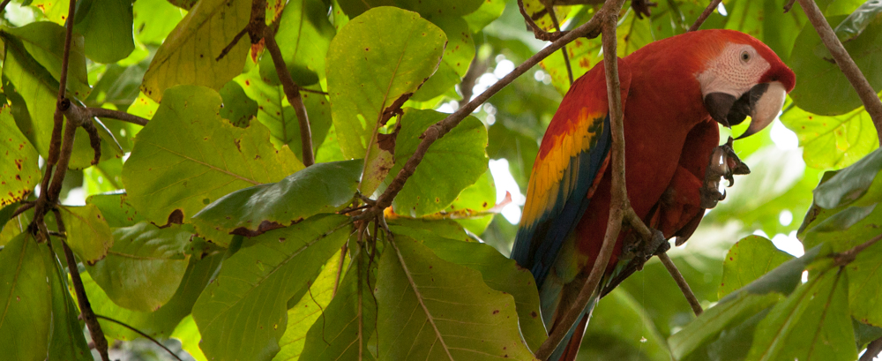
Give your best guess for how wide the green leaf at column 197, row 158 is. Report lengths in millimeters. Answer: About 120 mm across.
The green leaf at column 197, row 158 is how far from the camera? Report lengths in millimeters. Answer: It's 743 mm away.
